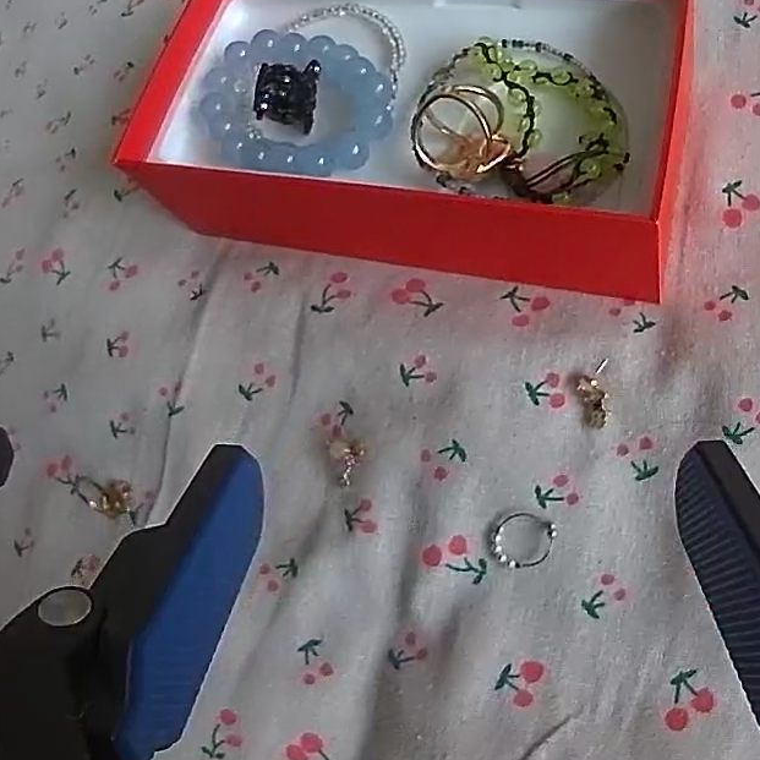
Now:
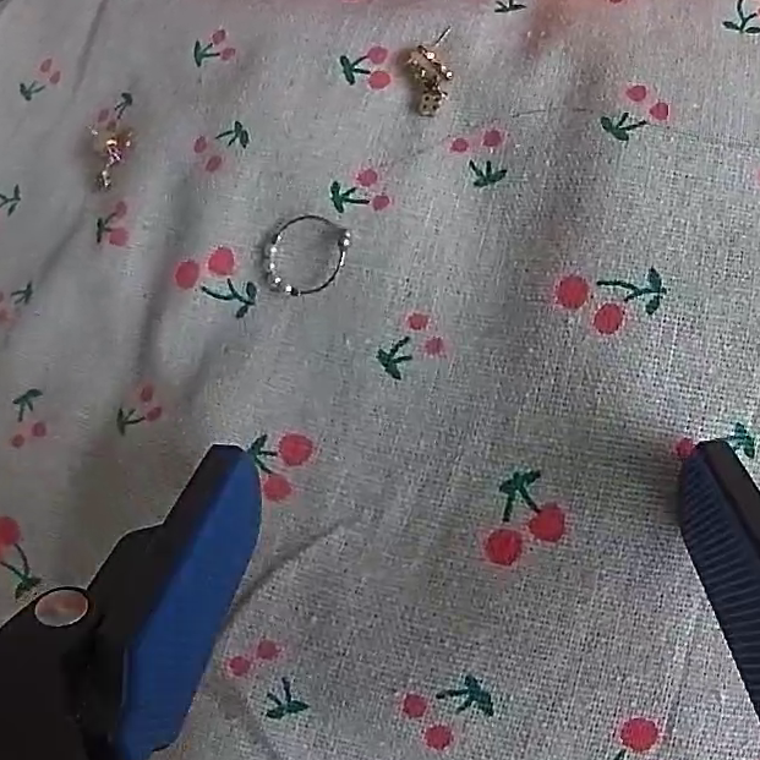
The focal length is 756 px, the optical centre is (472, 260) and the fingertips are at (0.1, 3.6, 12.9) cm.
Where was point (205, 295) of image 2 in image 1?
[448, 569]
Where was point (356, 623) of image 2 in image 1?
out of view
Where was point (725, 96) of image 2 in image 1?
out of view
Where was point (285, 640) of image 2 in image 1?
out of view
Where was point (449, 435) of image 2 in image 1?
[635, 652]
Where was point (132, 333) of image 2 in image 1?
[391, 596]
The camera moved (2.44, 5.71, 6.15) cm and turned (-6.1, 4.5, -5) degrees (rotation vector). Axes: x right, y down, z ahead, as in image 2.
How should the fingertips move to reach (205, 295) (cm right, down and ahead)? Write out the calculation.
Same point in image 1: (448, 569)
Lens distortion: too large to triangulate
Estimated depth ≈ 14.5 cm
Right of the camera ≈ -5.3 cm
Down from the camera ≈ 0.7 cm
From the fingertips = (right, down, depth) − fingertips = (-5.3, 0.7, 14.5) − (0.1, 3.6, 12.9) = (-5.4, -2.9, 1.6) cm
Between the fingers? no
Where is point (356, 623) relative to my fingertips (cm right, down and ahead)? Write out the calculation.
Same point in image 1: out of view, so can't triangulate
Estimated depth ≈ 11.1 cm
Right of the camera ≈ -1.9 cm
Down from the camera ≈ 5.9 cm
From the fingertips = (right, down, depth) − fingertips = (-1.9, 5.9, 11.1) − (0.1, 3.6, 12.9) = (-2.0, 2.3, -1.8) cm
Between the fingers? maybe
